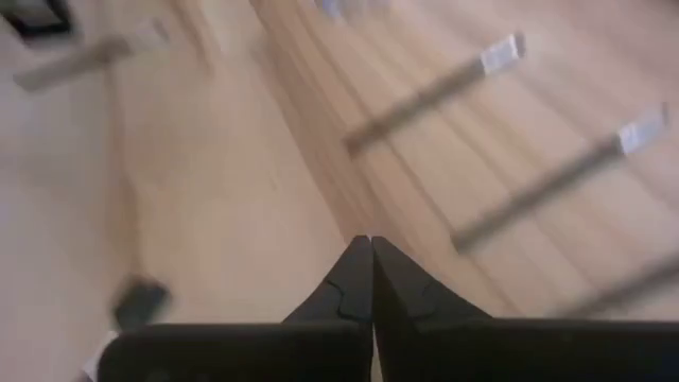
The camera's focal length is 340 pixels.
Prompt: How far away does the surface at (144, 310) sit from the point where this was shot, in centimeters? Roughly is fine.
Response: 18cm

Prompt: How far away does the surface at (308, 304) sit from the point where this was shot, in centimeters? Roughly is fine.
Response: 6cm

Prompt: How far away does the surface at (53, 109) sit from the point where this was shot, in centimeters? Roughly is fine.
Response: 29cm

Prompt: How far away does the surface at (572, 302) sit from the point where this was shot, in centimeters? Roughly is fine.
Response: 15cm

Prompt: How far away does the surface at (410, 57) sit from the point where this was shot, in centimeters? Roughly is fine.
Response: 25cm

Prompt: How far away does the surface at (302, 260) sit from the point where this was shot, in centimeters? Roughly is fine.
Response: 18cm

